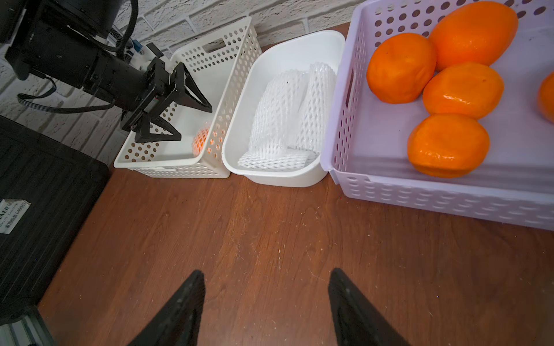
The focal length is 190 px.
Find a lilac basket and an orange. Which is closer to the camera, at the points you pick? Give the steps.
Lilac basket: pixel (366, 177), depth ≈ 17.1 cm
Orange: pixel (401, 69), depth ≈ 22.1 cm
Comparison: 17.1 < 22.1
Answer: lilac basket
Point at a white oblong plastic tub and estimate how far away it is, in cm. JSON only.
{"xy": [320, 46], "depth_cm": 32.6}
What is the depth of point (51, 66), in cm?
22.1
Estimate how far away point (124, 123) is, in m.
0.28
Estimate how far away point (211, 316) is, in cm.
26.0
